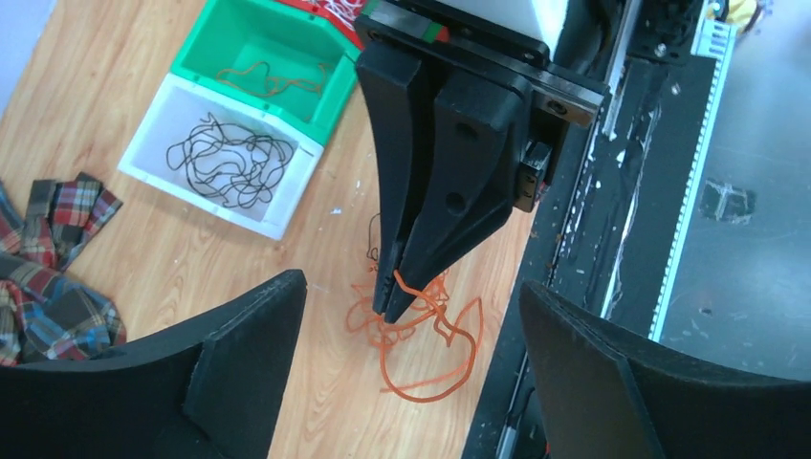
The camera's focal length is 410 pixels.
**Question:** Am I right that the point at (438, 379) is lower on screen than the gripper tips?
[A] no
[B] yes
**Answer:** B

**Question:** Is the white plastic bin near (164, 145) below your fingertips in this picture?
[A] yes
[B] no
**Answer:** B

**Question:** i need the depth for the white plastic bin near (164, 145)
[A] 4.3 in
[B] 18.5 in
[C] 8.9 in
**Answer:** B

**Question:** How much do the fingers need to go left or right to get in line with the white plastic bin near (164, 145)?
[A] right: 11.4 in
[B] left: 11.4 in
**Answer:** B

